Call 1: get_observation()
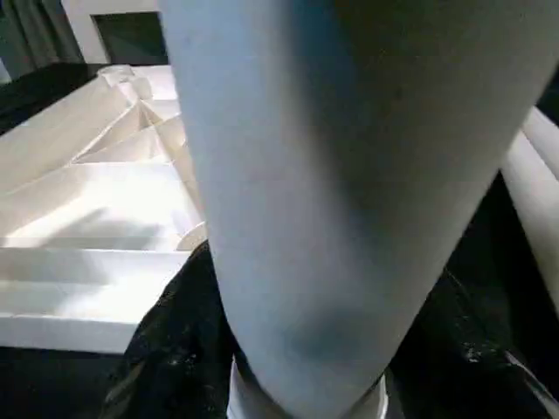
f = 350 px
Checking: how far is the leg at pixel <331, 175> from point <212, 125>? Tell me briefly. Just about 18 mm.
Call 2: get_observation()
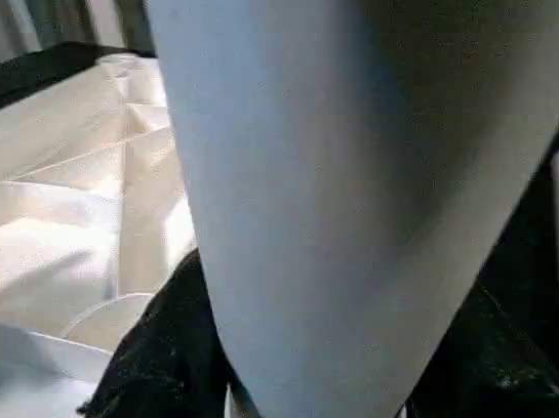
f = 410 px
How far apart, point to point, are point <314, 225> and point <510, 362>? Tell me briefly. ~43 mm
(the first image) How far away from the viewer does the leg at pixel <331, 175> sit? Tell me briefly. Roughly 45 mm from the viewpoint.
